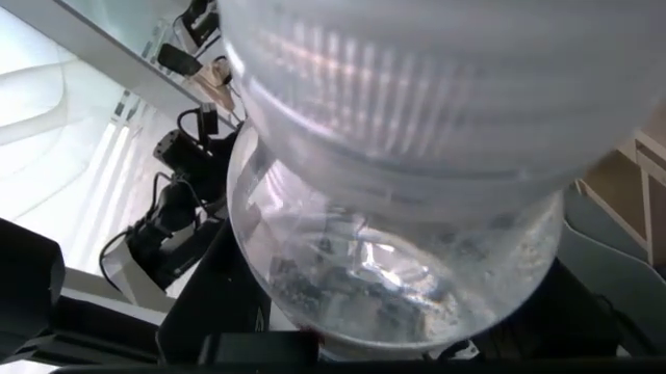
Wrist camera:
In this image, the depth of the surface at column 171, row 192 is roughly 43 centimetres.
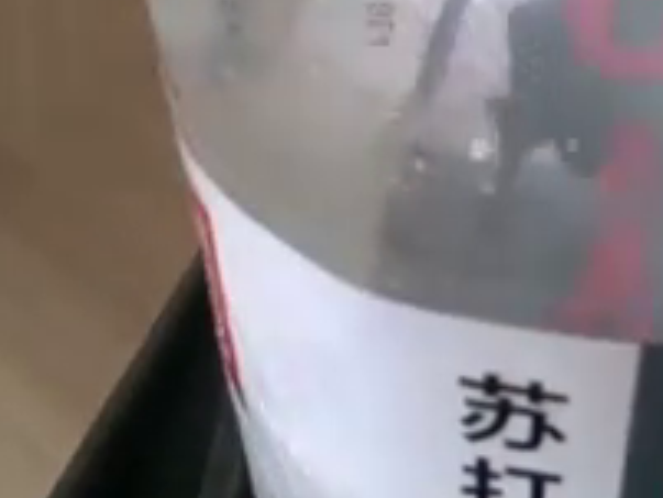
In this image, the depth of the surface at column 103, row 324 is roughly 47 centimetres.
